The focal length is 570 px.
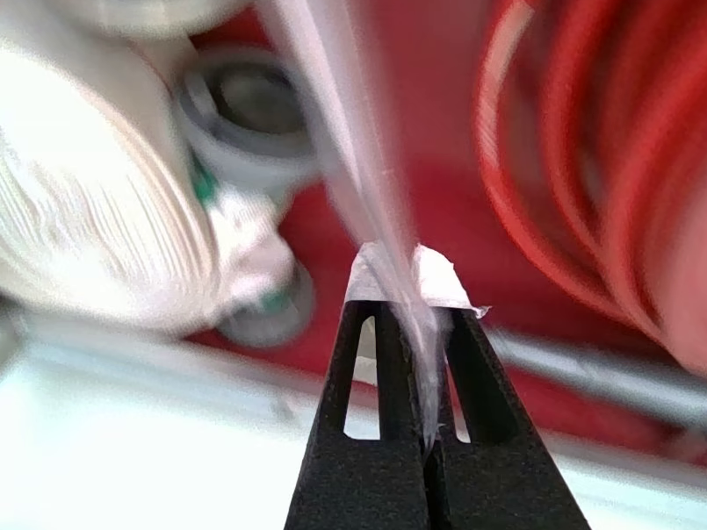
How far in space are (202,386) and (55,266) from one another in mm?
158

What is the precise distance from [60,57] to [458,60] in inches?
9.27

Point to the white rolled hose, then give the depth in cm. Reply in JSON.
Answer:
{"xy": [35, 180], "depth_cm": 34.7}

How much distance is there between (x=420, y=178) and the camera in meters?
0.46

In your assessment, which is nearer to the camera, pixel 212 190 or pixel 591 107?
pixel 591 107

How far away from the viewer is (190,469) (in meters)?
0.49

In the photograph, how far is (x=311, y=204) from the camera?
502 mm

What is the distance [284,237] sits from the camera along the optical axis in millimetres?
534

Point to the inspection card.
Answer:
[372,189]

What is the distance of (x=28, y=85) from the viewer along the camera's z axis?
0.30m

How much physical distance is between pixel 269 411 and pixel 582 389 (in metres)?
0.31

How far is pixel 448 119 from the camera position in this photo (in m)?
0.41

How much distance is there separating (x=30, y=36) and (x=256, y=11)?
13.8cm

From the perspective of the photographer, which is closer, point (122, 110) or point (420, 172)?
point (122, 110)

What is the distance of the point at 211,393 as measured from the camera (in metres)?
0.50

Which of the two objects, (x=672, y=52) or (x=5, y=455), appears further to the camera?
(x=5, y=455)

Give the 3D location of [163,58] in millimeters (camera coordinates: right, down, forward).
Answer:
(-122, -132, 369)

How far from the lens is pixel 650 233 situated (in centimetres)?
29.0

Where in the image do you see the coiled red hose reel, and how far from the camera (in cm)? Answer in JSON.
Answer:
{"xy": [632, 162], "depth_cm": 26.2}

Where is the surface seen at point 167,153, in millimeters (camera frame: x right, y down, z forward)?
(-115, -69, 353)
